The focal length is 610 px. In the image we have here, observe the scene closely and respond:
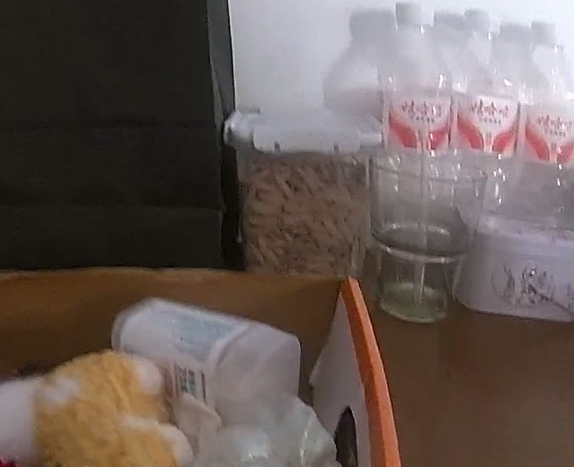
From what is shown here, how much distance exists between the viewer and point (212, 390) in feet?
0.818

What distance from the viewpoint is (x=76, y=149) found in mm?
454

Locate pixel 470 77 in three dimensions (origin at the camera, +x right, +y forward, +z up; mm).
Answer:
(162, 498, 137)

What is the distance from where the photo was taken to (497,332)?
1.395 ft

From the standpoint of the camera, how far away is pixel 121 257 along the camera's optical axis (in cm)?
47.4

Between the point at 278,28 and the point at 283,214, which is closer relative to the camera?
the point at 283,214

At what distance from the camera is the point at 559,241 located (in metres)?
0.439

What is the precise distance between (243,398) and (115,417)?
2.25 inches

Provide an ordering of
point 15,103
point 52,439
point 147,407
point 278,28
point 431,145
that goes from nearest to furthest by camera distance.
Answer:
point 52,439 < point 147,407 < point 15,103 < point 431,145 < point 278,28

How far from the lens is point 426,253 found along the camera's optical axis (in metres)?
0.431

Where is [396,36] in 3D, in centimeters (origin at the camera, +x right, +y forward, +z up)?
(10.1, 50.5, 17.2)

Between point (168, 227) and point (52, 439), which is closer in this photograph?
point (52, 439)

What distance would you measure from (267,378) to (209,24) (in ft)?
0.892

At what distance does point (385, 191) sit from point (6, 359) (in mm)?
300

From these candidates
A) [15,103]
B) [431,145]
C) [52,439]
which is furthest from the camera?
[431,145]

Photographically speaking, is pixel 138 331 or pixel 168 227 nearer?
pixel 138 331

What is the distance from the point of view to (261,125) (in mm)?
449

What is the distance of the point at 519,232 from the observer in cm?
44.8

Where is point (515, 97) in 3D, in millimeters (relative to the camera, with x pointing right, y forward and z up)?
(204, 499, 123)

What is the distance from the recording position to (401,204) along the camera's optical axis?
46.9cm

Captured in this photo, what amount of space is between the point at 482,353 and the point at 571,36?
0.325m

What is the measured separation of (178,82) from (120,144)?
0.221 ft

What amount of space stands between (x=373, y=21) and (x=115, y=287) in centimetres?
34.7
